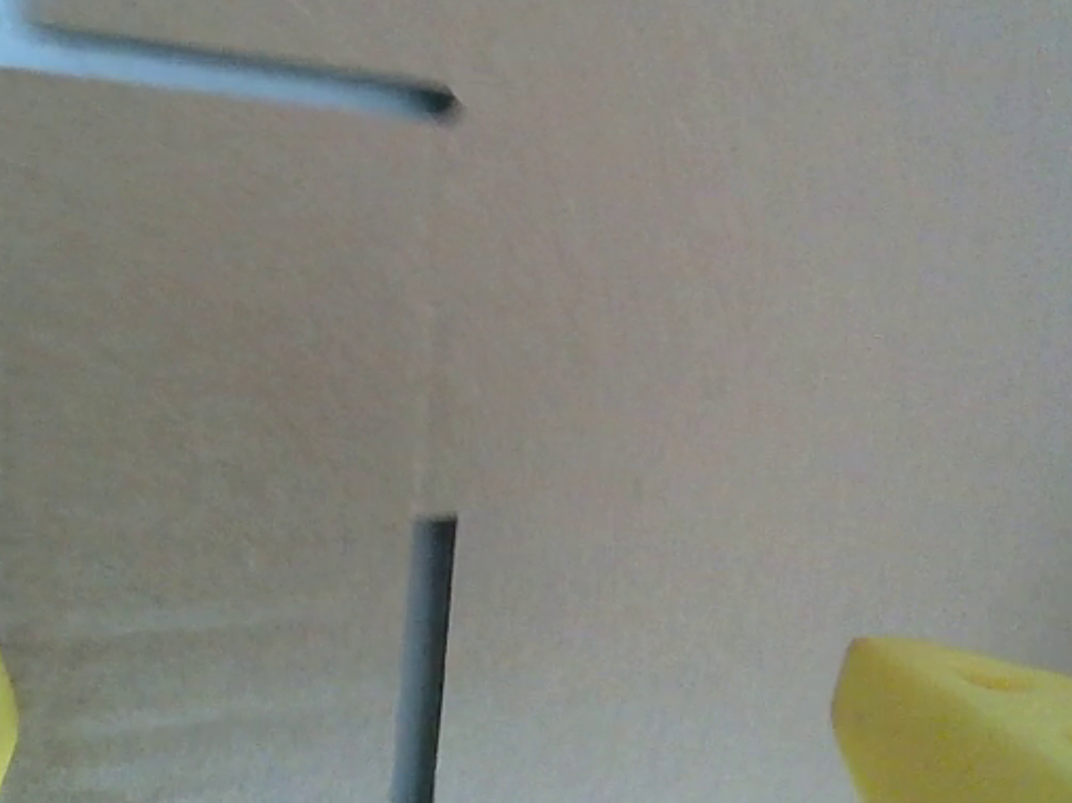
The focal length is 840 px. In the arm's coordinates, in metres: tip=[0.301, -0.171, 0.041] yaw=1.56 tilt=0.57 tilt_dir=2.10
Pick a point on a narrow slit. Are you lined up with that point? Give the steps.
Narrow slit: at (433, 534)
Where the gripper would land: (336, 604)
Error right in the picture: about 0.015 m
Error up in the picture: about 0.007 m
Picture right, in the arm's axes = (cos(yaw), sin(yaw)) = (cos(1.56), sin(1.56)) = (0.011, 1.000)
Picture up, in the arm's axes = (-sin(yaw), cos(yaw)) = (-1.000, 0.011)
Move = error right * picture right + error up * picture up = 0.015 * (0.011, 1.000) + 0.007 * (-1.000, 0.011) = (-0.007, 0.015) m
Target = tip + move = (0.301, -0.171) + (-0.007, 0.015) = (0.294, -0.156) m
Distance to move = sqrt((-0.007)^2 + 0.015^2) = 0.017 m
Lined up (within 0.02 m)? 0.017 < 0.02, so yes
